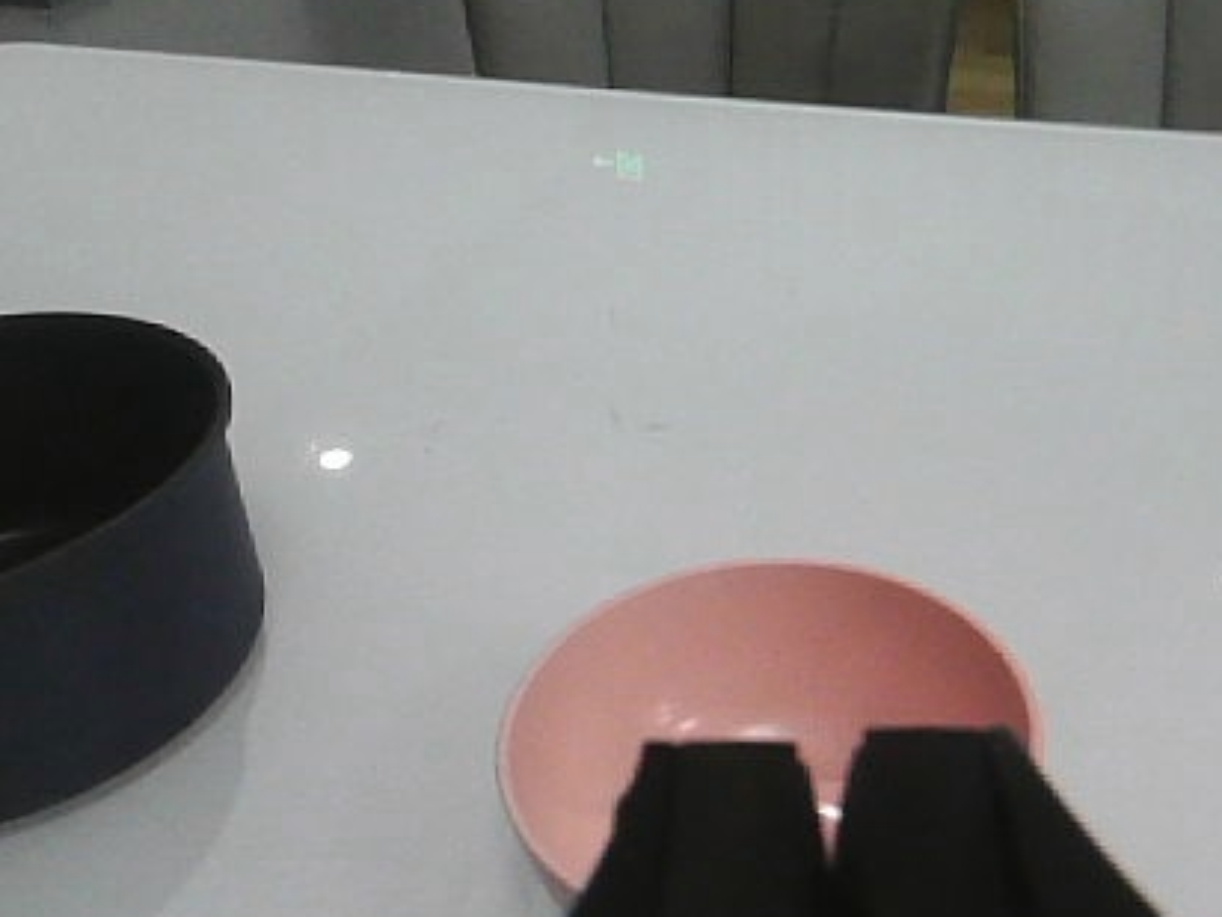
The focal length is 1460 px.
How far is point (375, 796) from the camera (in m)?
0.428
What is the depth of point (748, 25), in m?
1.395
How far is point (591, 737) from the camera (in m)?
0.395
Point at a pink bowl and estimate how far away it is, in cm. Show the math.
Pixel: (745, 657)
Endpoints: (500, 763), (999, 644)
Span in the image = √((999 - 500)² + (763 - 644)²) = 513 px
Actual span ≈ 13.3 cm
Depth = focal length · actual span / span in the image = 1460 · 13.3 / 513 = 37.9 cm
